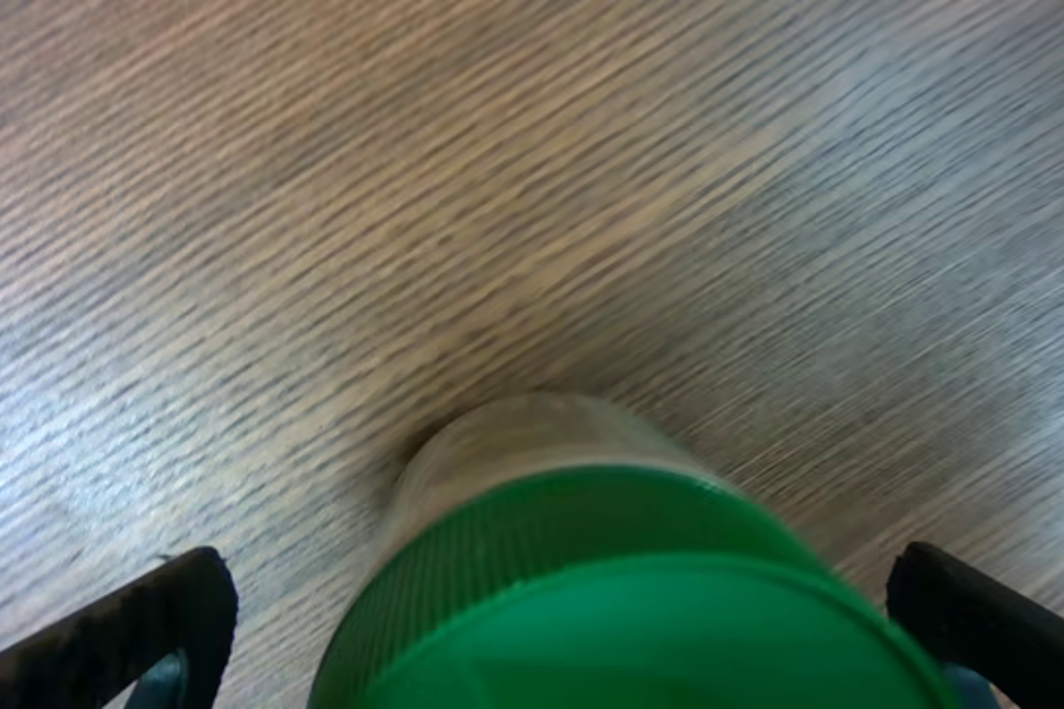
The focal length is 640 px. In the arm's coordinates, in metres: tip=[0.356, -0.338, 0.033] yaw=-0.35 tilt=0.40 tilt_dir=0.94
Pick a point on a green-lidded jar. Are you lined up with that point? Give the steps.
Green-lidded jar: at (588, 583)
Where the gripper would land: (537, 497)
Offset right in the image ≈ -0.002 m
Offset up in the image ≈ 0.017 m (as if seen from straight overhead; perspective puts the point's pixel below the landing spot)
Image right, in the arm's axes = (cos(yaw), sin(yaw)) = (cos(-0.35), sin(-0.35)) = (0.939, -0.343)
Image up, in the arm's axes = (-sin(yaw), cos(yaw)) = (0.343, 0.939)
Move = offset right × image right + offset up × image up = -0.002 × (0.939, -0.343) + 0.017 × (0.343, 0.939) = (0.004, 0.017) m
New position = tip + move = (0.356, -0.338) + (0.004, 0.017) = (0.360, -0.321) m
Distance to move = √(0.004² + 0.017²) = 0.017 m
Lined up (within 0.02 m)? 0.017 < 0.02, so yes
